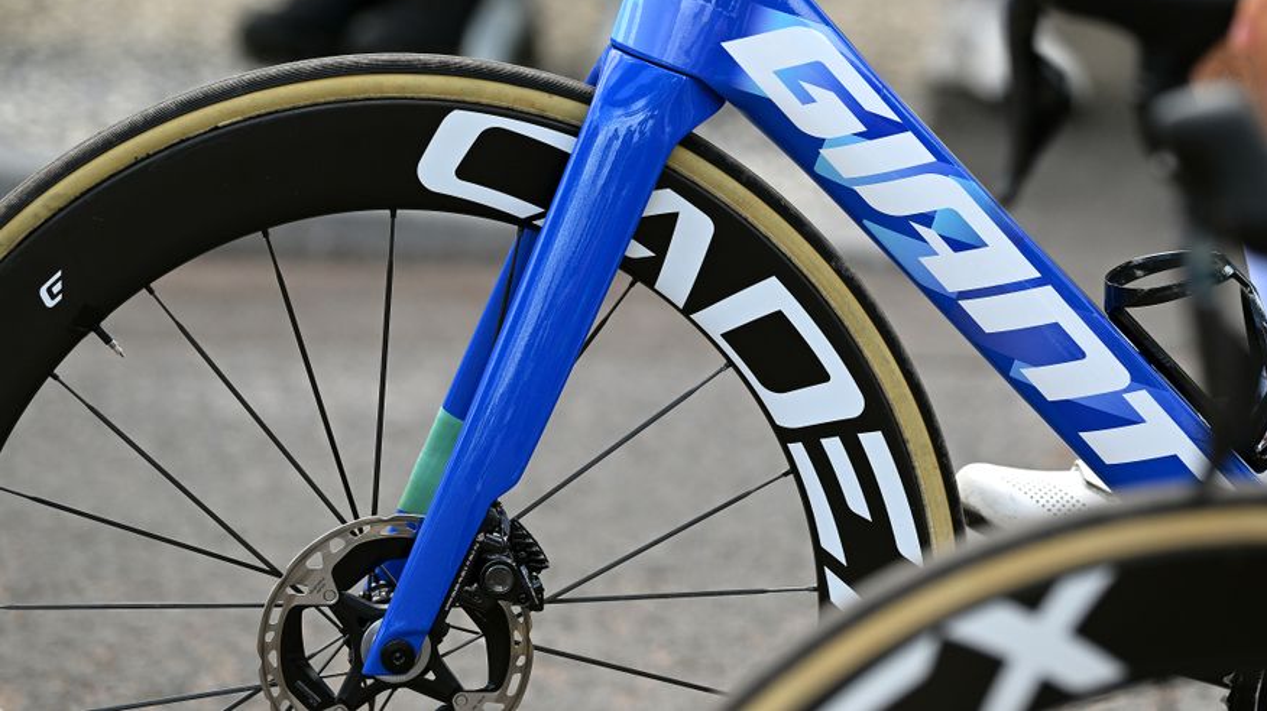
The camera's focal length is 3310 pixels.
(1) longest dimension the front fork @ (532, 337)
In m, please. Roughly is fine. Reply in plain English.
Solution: Measured end to end, the front fork @ (532, 337) is approximately 0.4 m.
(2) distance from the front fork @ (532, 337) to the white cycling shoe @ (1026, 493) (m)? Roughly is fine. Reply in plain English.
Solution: The estimated distance from the white cycling shoe @ (1026, 493) to the front fork @ (532, 337) is 0.4 m.
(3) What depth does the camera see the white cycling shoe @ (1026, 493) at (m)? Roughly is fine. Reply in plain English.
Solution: The depth of the white cycling shoe @ (1026, 493) is 2.1 m.
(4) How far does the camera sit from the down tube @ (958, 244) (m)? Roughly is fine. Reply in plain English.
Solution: In this image, the depth of the down tube @ (958, 244) is roughly 2.0 m.
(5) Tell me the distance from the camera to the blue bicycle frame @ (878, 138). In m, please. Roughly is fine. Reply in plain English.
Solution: From where the picture was taken, the blue bicycle frame @ (878, 138) is about 2.0 m away.
